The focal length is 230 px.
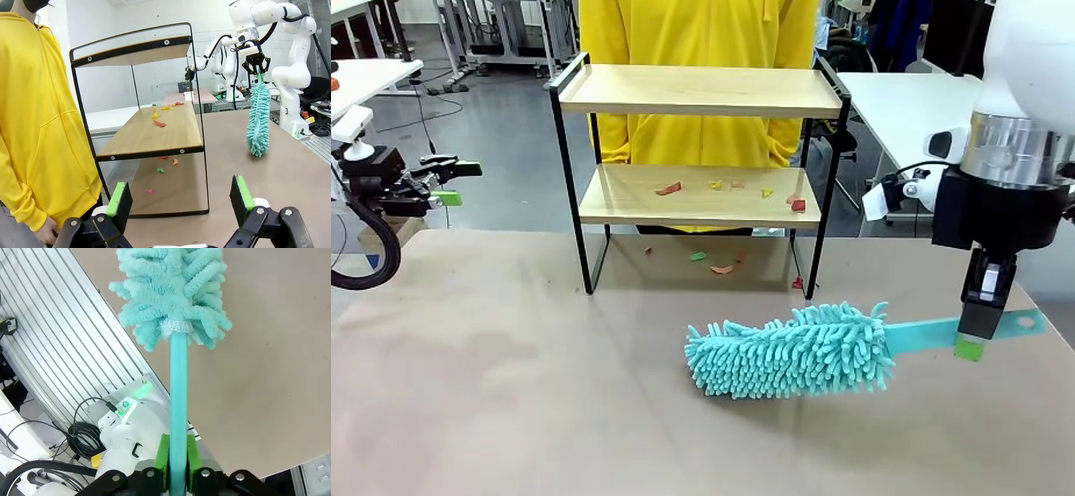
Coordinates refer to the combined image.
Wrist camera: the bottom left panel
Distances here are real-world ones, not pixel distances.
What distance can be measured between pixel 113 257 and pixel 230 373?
0.253m

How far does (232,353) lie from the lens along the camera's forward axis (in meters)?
0.329

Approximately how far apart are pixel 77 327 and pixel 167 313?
19.52 inches

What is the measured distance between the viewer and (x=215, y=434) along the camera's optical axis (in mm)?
408

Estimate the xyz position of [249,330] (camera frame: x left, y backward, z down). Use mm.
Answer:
(-119, -304, -59)

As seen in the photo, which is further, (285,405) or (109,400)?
(109,400)

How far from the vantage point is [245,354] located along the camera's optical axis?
323 millimetres

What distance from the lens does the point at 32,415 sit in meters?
0.719

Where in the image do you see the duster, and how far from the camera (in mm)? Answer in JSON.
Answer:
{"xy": [171, 274], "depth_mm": 115}

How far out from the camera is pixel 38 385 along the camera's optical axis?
0.683 meters

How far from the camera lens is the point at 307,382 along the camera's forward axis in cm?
31.0

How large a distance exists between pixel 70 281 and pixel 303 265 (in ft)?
1.597

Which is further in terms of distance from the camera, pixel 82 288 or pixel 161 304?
pixel 82 288

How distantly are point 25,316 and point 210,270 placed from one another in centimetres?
62.8

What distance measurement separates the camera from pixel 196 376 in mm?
363

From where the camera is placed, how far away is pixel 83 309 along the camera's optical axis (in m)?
0.520

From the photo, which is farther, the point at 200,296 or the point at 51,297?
the point at 51,297

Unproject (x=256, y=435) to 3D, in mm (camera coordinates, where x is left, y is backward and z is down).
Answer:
(-166, -382, 114)
